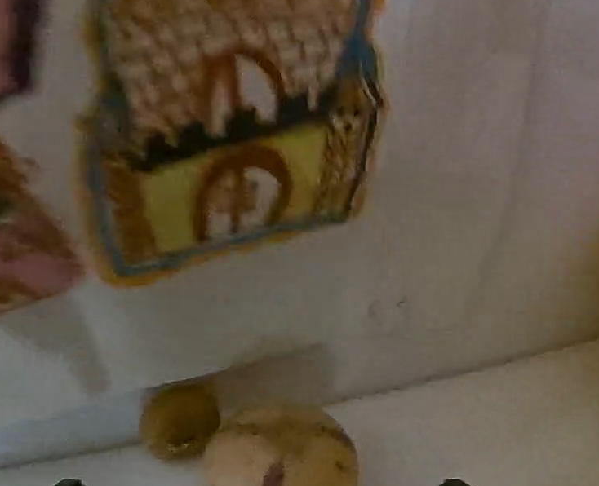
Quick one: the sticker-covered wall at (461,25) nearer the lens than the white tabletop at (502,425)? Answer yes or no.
yes

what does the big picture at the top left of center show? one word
Castle

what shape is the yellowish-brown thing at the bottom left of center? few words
roughly round

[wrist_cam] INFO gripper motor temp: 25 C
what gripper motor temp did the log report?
The log reported a gripper motor temp of 25 C.

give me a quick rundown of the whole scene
Two rounded, fruit- or potato-like items sit on a white surface against a pale upright backing. Colorful cutout-style pictures are on the backing, including a building with arched openings. The image is a bit dim and blurry.

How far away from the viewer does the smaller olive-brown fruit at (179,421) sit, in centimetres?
roughly 20.3 cm

